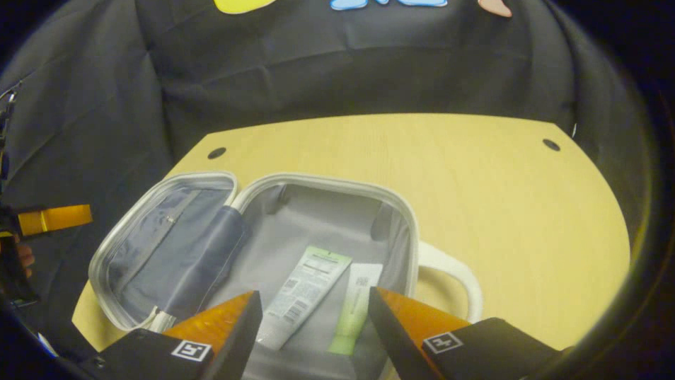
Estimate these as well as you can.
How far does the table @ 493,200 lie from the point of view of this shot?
30 centimeters.

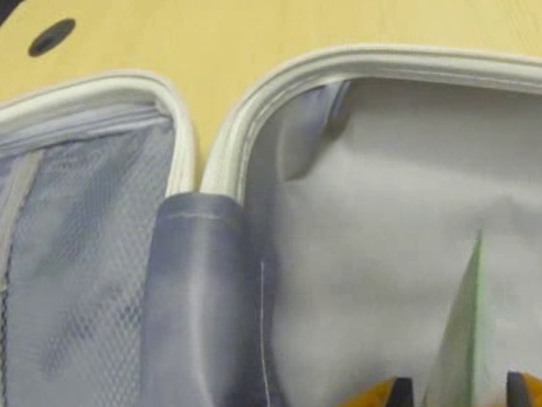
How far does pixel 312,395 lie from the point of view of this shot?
18 centimeters.

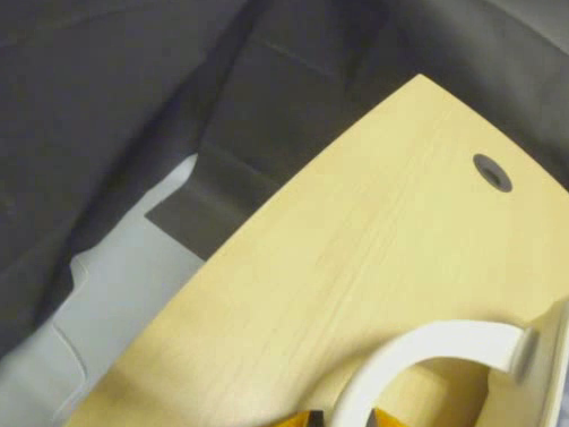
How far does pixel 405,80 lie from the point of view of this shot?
75 centimeters.

